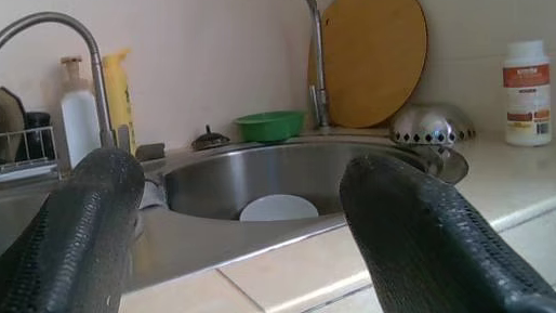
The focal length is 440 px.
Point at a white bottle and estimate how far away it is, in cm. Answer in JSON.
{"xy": [525, 92], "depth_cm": 56.3}
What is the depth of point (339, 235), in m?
0.370
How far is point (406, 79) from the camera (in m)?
0.780
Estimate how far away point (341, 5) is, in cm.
91.6
